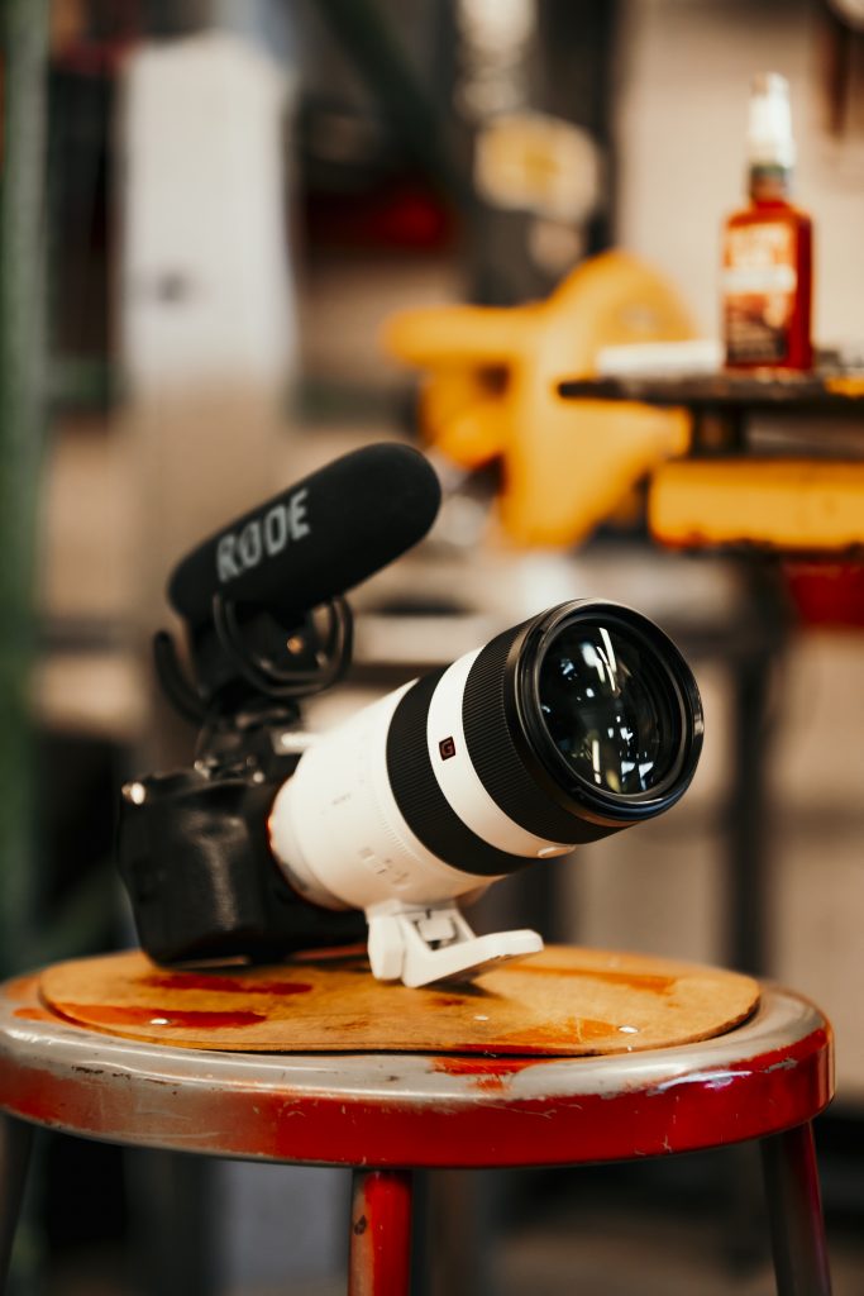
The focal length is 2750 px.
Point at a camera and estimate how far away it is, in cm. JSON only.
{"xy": [392, 761], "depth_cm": 108.7}
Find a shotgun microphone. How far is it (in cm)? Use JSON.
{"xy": [291, 582], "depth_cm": 115.9}
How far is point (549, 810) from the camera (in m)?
1.03
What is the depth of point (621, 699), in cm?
104.4
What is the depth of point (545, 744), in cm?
101.2
